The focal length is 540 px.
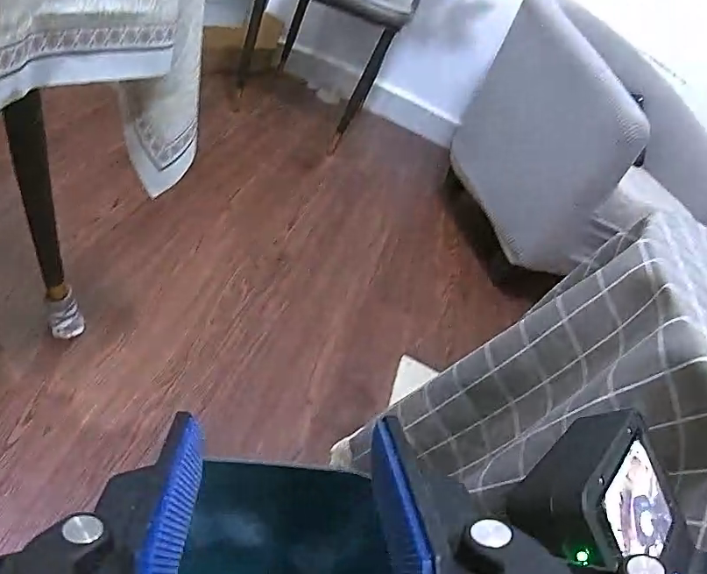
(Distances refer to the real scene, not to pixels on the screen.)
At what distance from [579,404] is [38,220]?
1.935ft

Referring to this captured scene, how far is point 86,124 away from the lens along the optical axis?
1115mm

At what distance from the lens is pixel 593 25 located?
1367mm

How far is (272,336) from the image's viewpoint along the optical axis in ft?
2.866

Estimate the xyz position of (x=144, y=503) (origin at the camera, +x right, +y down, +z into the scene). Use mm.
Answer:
(-35, 37, 82)

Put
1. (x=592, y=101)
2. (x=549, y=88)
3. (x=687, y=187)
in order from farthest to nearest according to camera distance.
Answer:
(x=687, y=187) → (x=549, y=88) → (x=592, y=101)

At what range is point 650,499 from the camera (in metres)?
0.165

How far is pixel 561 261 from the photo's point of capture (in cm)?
118.1

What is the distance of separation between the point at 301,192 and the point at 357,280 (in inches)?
11.62

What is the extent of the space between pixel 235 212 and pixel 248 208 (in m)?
0.038

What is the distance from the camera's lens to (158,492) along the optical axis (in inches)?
3.38

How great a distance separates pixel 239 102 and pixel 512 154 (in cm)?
79.6

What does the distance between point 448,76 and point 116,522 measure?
183.5cm

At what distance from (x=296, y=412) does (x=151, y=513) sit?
719 mm

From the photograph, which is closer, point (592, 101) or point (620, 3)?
point (592, 101)

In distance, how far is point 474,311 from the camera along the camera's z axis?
3.811 feet

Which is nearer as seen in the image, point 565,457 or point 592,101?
point 565,457

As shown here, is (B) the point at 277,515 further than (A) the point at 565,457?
Yes

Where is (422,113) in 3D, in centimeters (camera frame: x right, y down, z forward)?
(24.9, -59.8, 179.5)

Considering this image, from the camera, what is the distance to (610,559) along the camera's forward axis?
13.1cm

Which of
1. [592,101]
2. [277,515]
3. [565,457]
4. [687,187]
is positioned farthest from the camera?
[687,187]

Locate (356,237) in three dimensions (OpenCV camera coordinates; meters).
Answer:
(0.006, -0.110, 1.189)

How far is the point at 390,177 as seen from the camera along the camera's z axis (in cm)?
149.0
